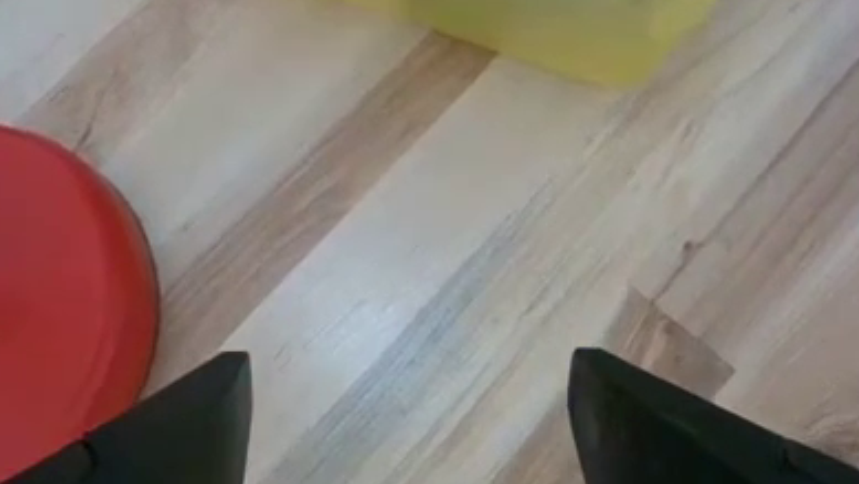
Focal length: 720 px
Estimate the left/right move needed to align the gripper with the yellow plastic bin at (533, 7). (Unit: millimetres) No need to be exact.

The lateral shift required before the jaws line up with the yellow plastic bin is 48 millimeters to the right.

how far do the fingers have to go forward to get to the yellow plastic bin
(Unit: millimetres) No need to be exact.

The approach-axis offset between the TCP and the yellow plastic bin is 146 millimeters.

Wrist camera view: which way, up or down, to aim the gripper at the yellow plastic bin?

To aim directly at the yellow plastic bin, the end effector must shift, in its own camera frame, up.

